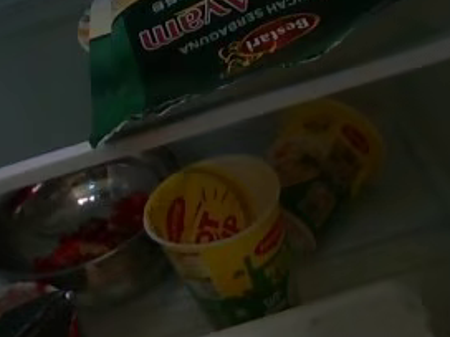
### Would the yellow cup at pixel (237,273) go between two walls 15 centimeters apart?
yes

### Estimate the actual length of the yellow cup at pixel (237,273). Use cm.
End to end, the yellow cup at pixel (237,273) spans about 10.7 centimeters.

